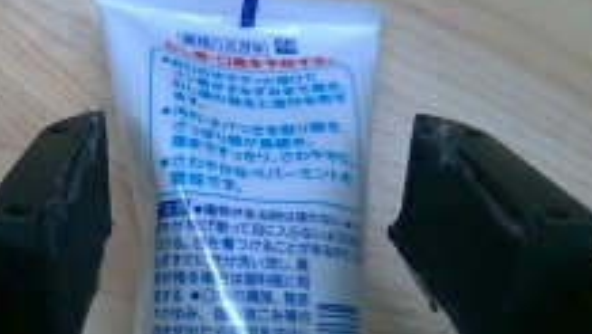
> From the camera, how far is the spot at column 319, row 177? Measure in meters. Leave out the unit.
0.106
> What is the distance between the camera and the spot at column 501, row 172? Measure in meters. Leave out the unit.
0.083
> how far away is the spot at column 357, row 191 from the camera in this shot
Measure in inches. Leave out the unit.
4.4
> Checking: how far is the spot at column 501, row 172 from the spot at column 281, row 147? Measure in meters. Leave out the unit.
0.039
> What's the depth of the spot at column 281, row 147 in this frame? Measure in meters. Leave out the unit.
0.108
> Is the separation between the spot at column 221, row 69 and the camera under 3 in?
nope
